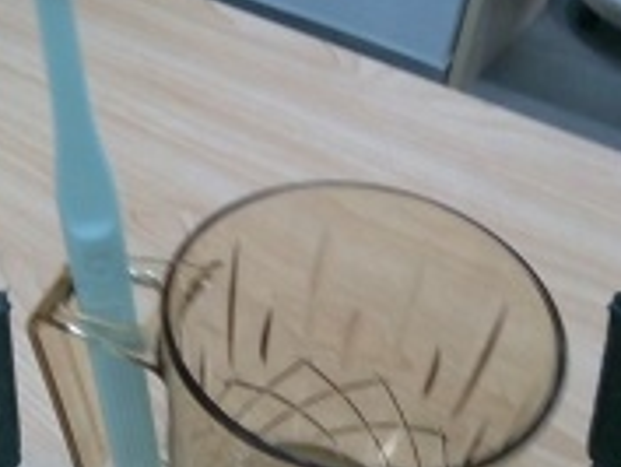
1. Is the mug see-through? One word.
Yes
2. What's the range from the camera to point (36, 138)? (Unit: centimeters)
34.7 centimeters
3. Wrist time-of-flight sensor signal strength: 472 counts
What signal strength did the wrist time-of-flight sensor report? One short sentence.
The wrist time-of-flight sensor reported 472 counts.
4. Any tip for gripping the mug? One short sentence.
Grip it gently, since it could be glass and might crack or slip.
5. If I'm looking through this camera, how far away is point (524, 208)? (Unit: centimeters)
35.1 centimeters
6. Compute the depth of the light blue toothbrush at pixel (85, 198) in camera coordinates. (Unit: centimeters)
14.7 centimeters
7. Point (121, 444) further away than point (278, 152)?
nope
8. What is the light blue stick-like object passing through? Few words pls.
the mug's handle
